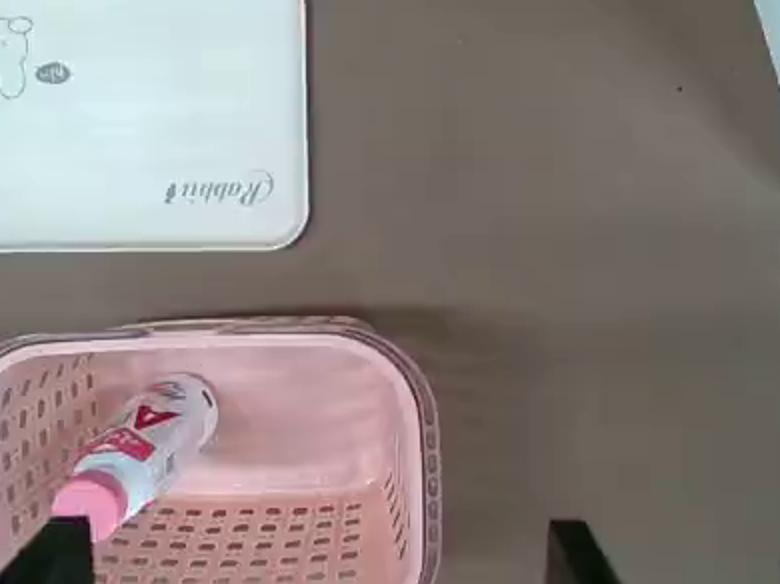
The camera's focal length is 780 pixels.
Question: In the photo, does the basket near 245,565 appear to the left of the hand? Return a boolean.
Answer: True

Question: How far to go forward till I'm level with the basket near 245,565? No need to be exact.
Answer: 38 cm forward.

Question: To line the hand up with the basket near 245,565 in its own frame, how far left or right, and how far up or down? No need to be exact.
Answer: 8 cm left and 20 cm down.

